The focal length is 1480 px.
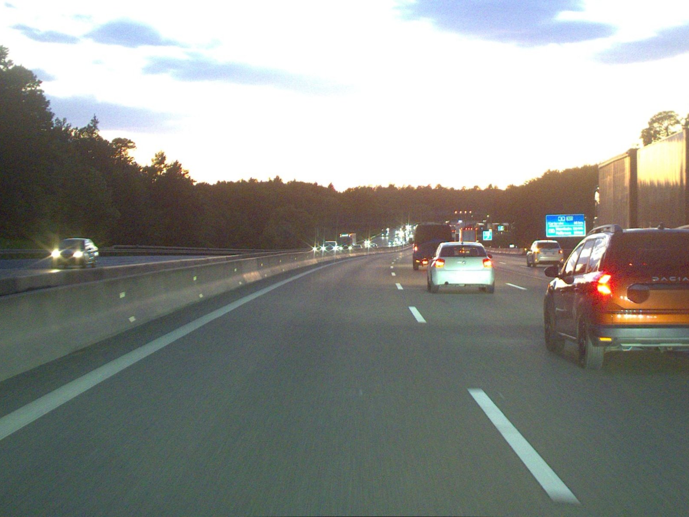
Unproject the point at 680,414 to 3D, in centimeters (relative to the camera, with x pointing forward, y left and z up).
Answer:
(1299, -297, -136)

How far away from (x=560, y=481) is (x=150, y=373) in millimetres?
8011

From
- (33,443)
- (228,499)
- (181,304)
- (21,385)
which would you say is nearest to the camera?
(228,499)

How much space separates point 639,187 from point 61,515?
3592cm

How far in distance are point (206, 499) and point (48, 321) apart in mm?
9479

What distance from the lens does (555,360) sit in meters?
18.5

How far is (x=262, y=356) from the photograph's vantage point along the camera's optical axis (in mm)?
18858

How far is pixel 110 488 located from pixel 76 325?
10.6 m

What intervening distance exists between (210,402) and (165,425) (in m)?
1.89

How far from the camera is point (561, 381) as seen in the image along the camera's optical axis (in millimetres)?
15883

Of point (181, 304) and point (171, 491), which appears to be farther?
point (181, 304)

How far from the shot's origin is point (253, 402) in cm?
1376

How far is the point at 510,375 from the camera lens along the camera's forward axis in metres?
16.5

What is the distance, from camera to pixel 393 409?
524 inches

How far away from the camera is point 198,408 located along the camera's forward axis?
1320 cm

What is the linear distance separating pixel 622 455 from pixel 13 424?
489 centimetres

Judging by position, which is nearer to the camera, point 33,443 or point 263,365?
point 33,443

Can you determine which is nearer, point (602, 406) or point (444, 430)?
point (444, 430)

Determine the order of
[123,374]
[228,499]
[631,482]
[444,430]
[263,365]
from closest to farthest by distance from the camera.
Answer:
[228,499] → [631,482] → [444,430] → [123,374] → [263,365]

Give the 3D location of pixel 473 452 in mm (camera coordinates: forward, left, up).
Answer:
(10591, -922, -1385)

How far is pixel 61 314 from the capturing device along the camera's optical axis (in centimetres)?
1858

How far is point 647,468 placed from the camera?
9.80 m

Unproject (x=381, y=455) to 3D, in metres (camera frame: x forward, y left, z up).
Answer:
(10.37, -0.26, -1.37)
